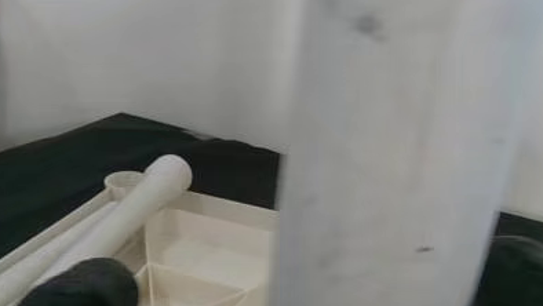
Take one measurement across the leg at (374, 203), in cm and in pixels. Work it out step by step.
Physical size ≈ 3.0 cm
Endpoints: (282, 192), (495, 219)
Apparent size = √((495 − 282)² + (219 − 192)²) = 215 px
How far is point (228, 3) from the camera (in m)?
0.825
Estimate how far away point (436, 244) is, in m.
0.073
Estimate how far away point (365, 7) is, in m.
0.063
